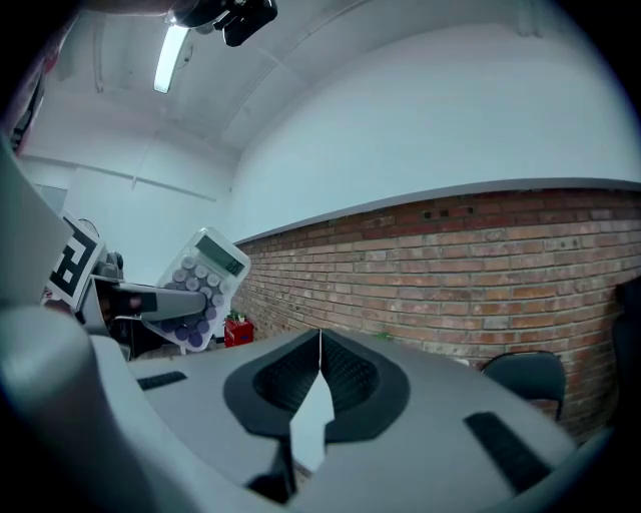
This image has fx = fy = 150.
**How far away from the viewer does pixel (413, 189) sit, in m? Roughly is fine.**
Roughly 0.51 m.

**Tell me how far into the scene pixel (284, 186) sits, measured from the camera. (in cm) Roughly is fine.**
Pixel (284, 186) sits about 108 cm away.

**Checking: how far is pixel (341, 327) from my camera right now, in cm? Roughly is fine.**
Somewhere near 79 cm.

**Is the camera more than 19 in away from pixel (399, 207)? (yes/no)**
Yes

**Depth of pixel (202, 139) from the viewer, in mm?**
It's roughly 1697 mm from the lens.

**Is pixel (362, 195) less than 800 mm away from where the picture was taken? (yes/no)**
Yes

